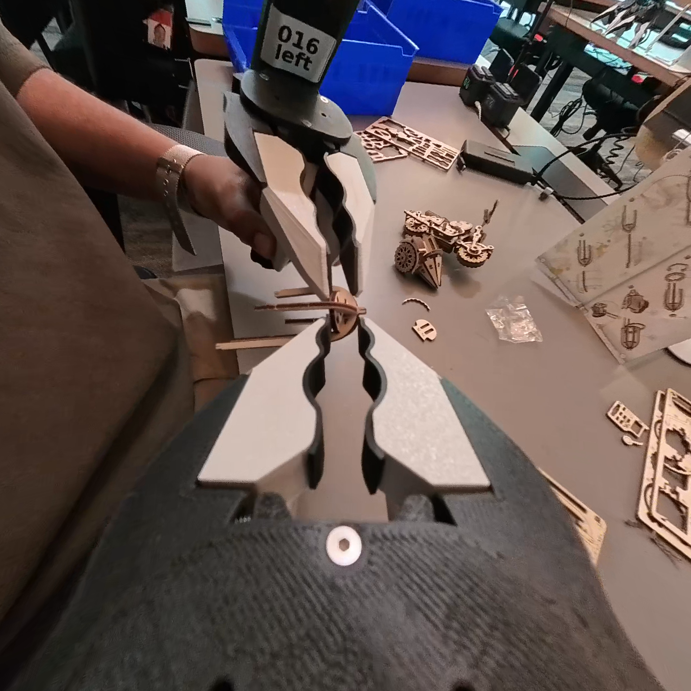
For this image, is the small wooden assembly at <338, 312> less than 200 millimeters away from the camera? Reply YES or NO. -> YES
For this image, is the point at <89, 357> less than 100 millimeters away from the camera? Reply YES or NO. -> NO
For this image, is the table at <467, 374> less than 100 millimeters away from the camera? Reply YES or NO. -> NO
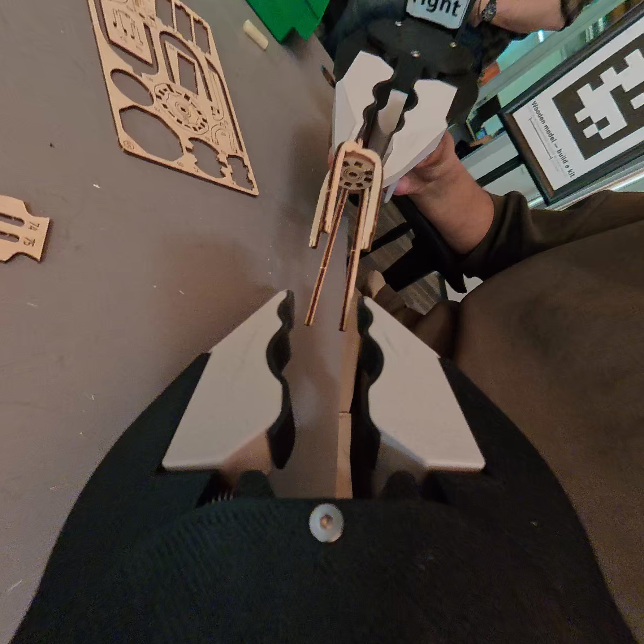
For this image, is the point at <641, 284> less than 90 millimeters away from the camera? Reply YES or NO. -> NO
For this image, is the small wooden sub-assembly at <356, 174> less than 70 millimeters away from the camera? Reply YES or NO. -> NO
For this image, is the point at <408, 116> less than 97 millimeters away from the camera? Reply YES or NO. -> NO
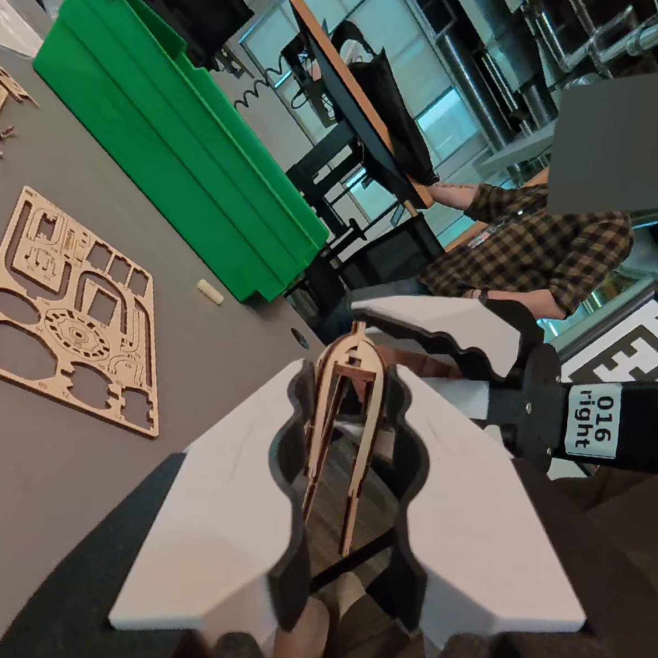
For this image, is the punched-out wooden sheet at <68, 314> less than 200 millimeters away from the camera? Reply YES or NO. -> NO
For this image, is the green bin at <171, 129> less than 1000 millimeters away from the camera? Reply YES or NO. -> YES
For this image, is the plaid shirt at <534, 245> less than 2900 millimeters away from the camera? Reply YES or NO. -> YES
